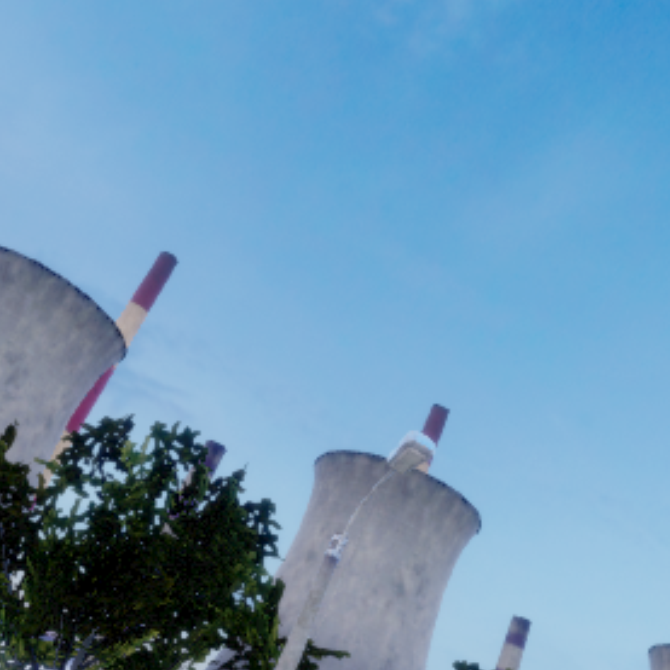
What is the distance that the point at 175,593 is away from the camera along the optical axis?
678 inches

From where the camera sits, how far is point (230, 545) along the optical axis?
1622 centimetres

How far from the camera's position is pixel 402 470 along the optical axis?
1214cm

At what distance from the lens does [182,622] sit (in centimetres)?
1743

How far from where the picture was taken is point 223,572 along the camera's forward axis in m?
15.9
